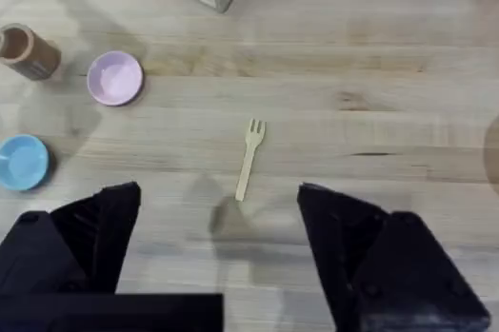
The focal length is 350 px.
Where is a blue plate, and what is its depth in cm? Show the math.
Location: (21, 155)
Opposite edges: (21, 135), (21, 189)
Span in the image = 189 − 135 = 54 px
Actual span ≈ 7.6 cm
Distance = focal length × actual span ÷ span in the image = 350 × 7.6 ÷ 54 = 49.3 cm
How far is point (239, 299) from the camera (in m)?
0.444
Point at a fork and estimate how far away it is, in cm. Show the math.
Location: (256, 128)
Opposite edges: (238, 200), (258, 120)
Span in the image = √((258 − 238)² + (200 − 120)²) = 82 px
Actual span ≈ 11.1 cm
Distance = focal length × actual span ÷ span in the image = 350 × 11.1 ÷ 82 = 47.4 cm
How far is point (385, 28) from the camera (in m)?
0.474
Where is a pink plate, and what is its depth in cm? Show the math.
Location: (114, 79)
Opposite edges: (88, 78), (142, 78)
Span in the image = 142 − 88 = 54 px
Actual span ≈ 7.8 cm
Distance = focal length × actual span ÷ span in the image = 350 × 7.8 ÷ 54 = 50.6 cm
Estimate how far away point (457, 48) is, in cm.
46.2
